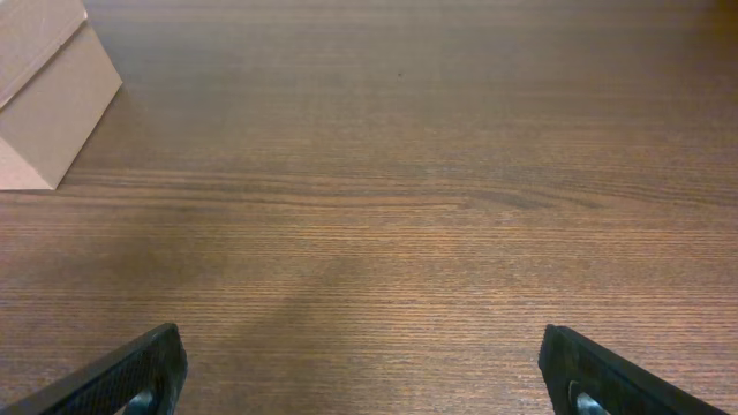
The box near (x=60, y=80) — how far ahead of the fingertips along the approach axis?
about 213 mm
Is it an upward or downward move in the gripper's image to point at the box near (x=60, y=80)?
up
How far do I shift left or right to line up with the box near (x=60, y=80)?
226 mm to the left
